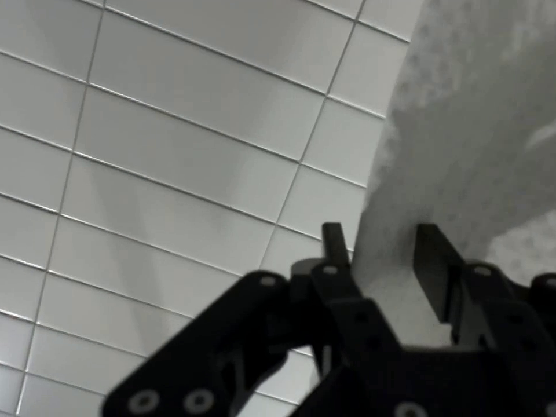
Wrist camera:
Tell me whether the spot at pixel (315, 100) is closer to the camera than the spot at pixel (375, 207). Write 1 for yes and 0 for no.
Answer:
0
Where along the depth axis is the spot at pixel (8, 51), counting from the camera (m)?
Answer:
about 0.42m
Compute the norm of the vector from the spot at pixel (508, 123) to the spot at pixel (86, 328). Answer in m.
Answer:
about 0.50m
Measure how far the spot at pixel (315, 100) and the spot at pixel (468, 72) are from each other. Answer in m.
Answer:
about 0.27m
